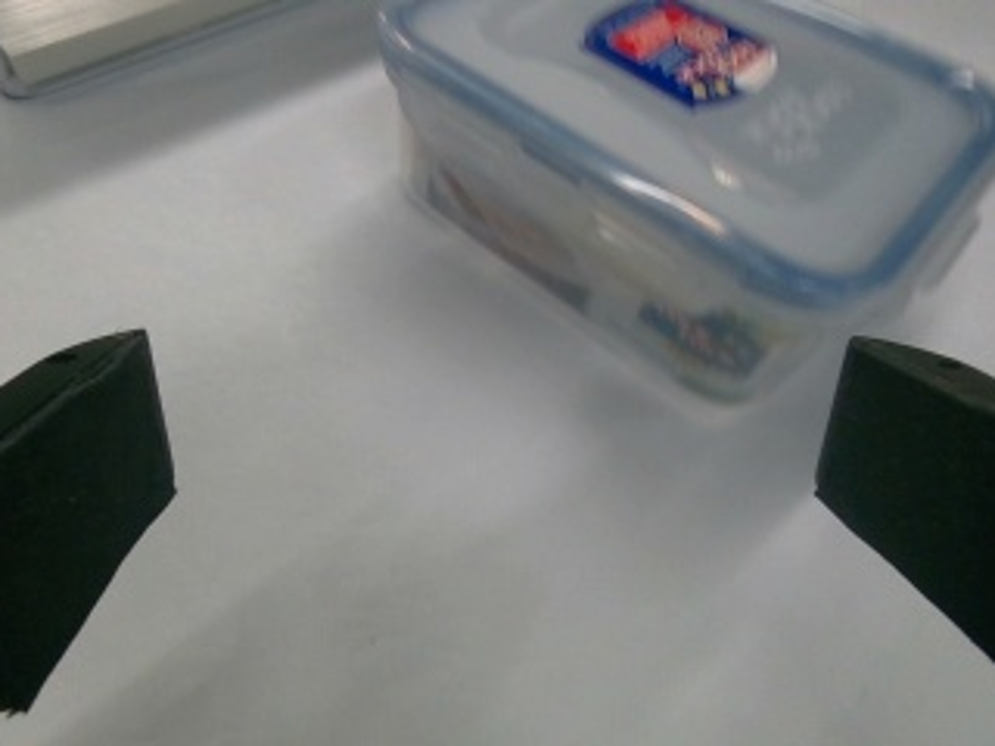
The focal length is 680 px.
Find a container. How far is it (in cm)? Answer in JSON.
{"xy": [698, 194], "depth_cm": 12.9}
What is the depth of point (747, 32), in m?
0.159
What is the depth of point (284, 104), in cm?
21.3
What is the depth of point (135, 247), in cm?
17.4
